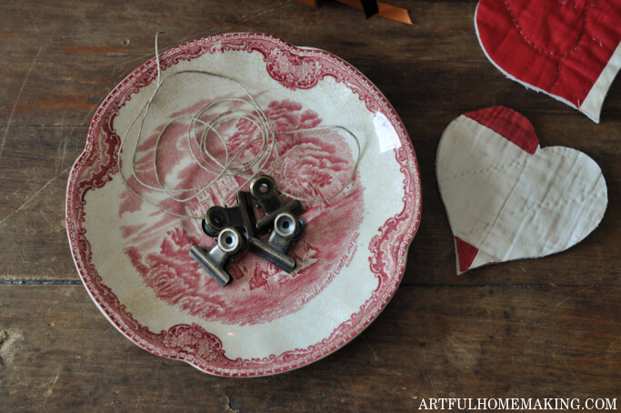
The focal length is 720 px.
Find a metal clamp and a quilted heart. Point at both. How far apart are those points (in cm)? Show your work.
Metal clamp: pixel (220, 254), depth ~ 31.4 cm
Quilted heart: pixel (513, 190), depth ~ 33.9 cm
Offset in the image plane ~ 13.8 cm
Depth offset = 33.9 - 31.4 = 2.5 cm
Distance = sqrt(offset in the image plane**2 + depth offset**2) = sqrt(13.8**2 + 2.5**2) = 14.0 cm
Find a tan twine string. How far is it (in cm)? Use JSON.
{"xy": [207, 156], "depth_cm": 33.4}
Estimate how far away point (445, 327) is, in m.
0.33
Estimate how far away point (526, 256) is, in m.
0.33
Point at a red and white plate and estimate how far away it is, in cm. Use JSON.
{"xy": [306, 166], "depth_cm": 33.3}
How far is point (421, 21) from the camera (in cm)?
35.8
